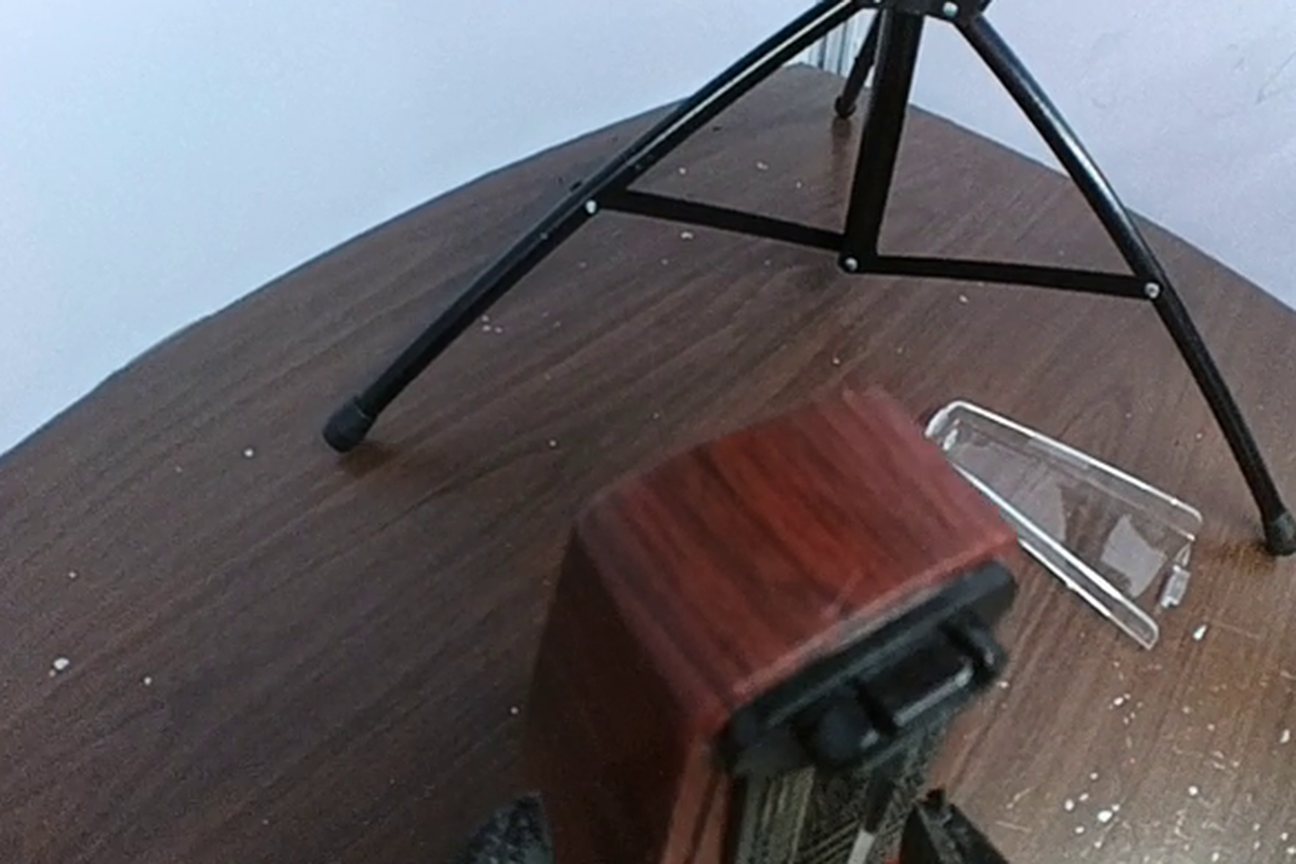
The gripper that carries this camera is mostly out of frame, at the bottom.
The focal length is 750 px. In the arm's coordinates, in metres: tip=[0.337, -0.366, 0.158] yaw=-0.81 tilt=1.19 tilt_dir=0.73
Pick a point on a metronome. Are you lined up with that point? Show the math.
Metronome: pixel (765, 546)
Going straight down, the gripper lands at: (725, 836)
Offset right in the image ≈ 0.000 m
Offset up in the image ≈ 0.011 m
Image right, in the arm's axes = (cos(yaw), sin(yaw)) = (cos(-0.81), sin(-0.81)) = (0.689, -0.724)
Image up, in the arm's axes = (-sin(yaw), cos(yaw)) = (0.724, 0.689)
Move = offset right × image right + offset up × image up = 0.000 × (0.689, -0.724) + 0.011 × (0.724, 0.689) = (0.008, 0.008) m
Target = tip + move = (0.337, -0.366) + (0.008, 0.008) = (0.345, -0.358) m
Length of the move = √(0.008² + 0.008²) = 0.011 m
Lined up (within 0.02 m)? 0.011 < 0.02, so yes
